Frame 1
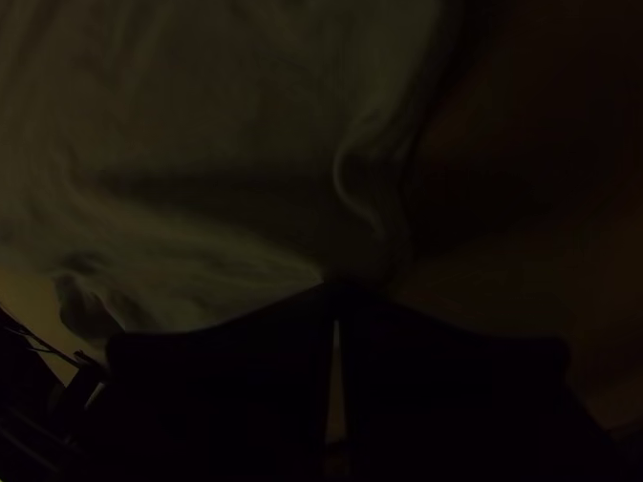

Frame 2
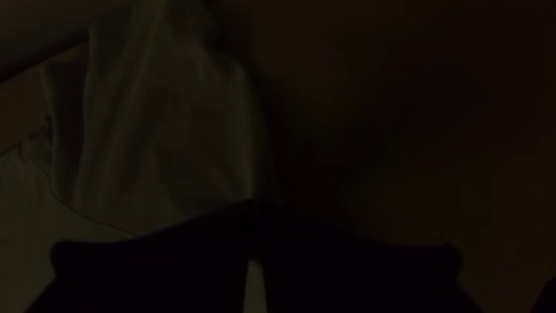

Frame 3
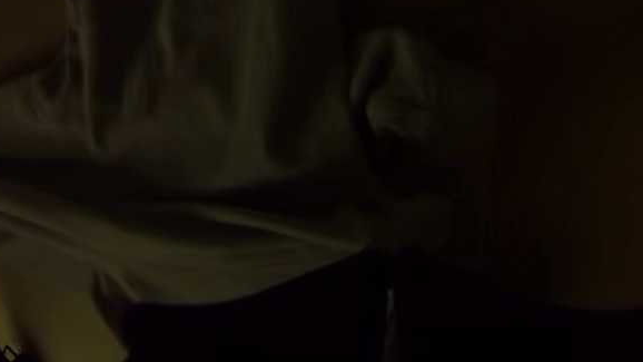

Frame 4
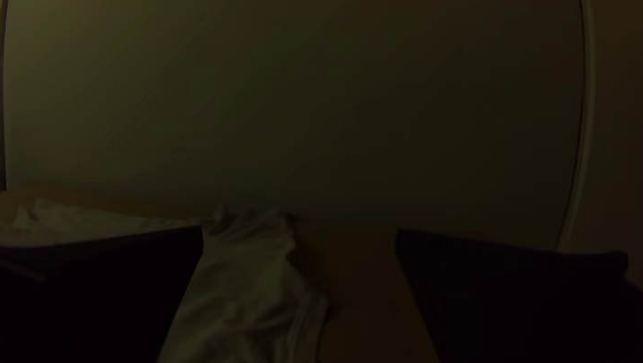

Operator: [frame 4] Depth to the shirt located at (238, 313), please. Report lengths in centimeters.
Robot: The depth is 31.8 centimetres.
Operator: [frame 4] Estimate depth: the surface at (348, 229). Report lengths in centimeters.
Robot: The depth is 56.1 centimetres.
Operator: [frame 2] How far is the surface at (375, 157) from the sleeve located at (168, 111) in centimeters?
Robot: Close to 9.8 centimetres.
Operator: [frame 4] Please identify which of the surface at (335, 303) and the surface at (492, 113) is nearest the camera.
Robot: The surface at (335, 303) is the nearer one.
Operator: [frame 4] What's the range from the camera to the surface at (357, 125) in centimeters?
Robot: About 55.3 centimetres from the camera.
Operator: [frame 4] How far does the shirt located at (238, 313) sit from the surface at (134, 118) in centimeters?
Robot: Roughly 51.5 centimetres.
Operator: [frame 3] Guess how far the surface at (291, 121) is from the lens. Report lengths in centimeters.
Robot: Close to 12.4 centimetres.
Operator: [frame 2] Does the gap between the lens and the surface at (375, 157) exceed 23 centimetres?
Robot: No.
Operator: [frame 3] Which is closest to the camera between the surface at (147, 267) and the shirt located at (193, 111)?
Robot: Going with the shirt located at (193, 111).
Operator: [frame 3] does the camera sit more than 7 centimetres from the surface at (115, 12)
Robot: Yes.
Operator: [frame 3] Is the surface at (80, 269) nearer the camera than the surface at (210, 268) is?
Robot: No.
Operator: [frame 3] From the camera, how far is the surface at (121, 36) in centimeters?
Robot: Maybe 14.1 centimetres.
